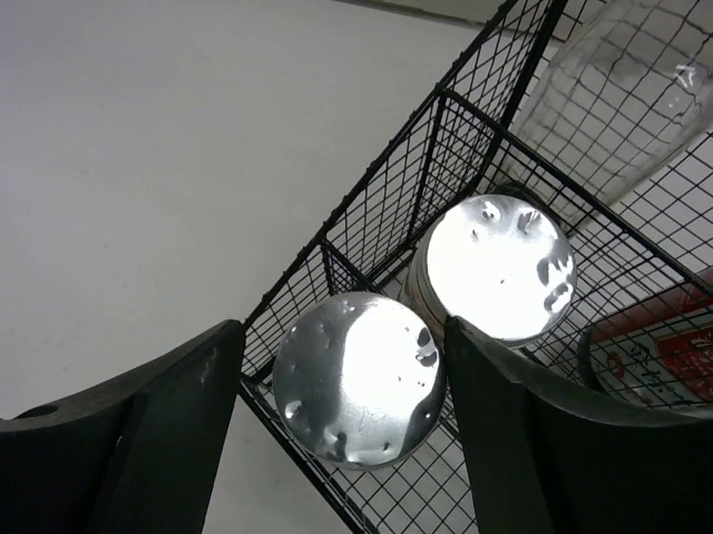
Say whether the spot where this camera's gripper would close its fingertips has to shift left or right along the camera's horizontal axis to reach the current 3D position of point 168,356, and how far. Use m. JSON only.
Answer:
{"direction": "left", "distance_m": 0.041}

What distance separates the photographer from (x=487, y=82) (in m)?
0.431

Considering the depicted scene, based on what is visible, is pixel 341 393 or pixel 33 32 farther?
pixel 33 32

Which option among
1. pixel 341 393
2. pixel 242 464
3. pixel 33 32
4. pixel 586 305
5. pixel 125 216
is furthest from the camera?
pixel 33 32

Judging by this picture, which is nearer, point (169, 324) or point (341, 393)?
point (341, 393)

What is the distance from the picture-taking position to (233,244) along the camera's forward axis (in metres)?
0.367

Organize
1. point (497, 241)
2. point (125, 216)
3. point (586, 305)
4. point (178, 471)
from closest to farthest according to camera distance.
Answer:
point (178, 471) < point (497, 241) < point (586, 305) < point (125, 216)

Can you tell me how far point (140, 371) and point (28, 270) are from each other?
0.342m

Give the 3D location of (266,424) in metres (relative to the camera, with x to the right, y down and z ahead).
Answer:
(-0.044, 0.073, 0.208)

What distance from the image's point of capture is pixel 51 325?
341mm

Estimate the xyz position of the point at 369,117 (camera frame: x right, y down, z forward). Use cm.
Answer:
(1.0, -14.5, 41.6)

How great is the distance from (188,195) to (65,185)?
0.113 m

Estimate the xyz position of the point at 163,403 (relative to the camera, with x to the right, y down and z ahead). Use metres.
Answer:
(-0.040, 0.027, 0.090)

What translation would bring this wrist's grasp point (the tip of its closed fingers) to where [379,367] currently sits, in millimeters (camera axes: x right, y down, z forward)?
(12, 12, -7)

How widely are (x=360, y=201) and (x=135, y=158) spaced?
210 mm

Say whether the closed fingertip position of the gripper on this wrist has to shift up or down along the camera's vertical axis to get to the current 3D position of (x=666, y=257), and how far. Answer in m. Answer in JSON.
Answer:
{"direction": "up", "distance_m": 0.024}

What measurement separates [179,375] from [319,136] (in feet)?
1.124

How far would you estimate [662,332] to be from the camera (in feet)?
0.673

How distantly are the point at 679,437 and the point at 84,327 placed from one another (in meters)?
0.387

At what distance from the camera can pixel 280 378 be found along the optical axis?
14.2 centimetres

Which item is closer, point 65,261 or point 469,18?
point 65,261

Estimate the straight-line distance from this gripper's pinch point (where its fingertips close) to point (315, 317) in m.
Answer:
0.010

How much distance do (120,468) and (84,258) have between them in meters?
0.346

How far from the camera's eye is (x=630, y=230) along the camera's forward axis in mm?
157

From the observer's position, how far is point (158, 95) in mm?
424

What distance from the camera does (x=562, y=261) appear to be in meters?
0.160

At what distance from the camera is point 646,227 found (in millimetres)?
368
